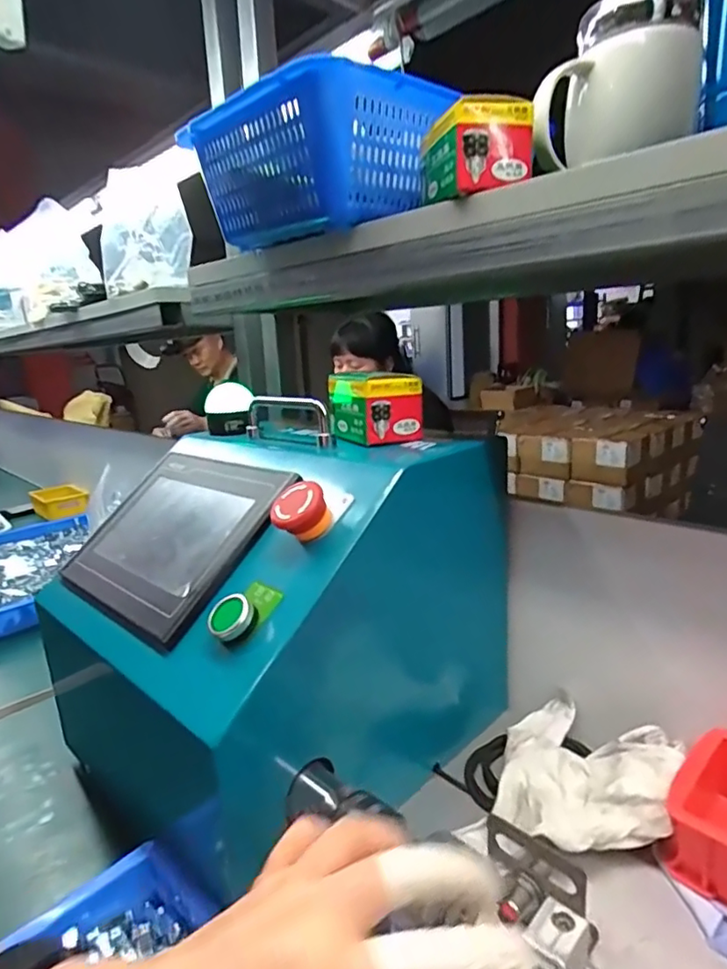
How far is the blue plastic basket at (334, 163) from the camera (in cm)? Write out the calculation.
Edge pixels: (200, 170), (460, 97)
True span: about 22.3 cm
Span in the image = sqrt((460 - 200)^2 + (170 - 97)^2) = 270 px
Focal length: about 570 px
Distance = focal length * true span / span in the image = 570 * 22.3 / 270 = 47.1 cm
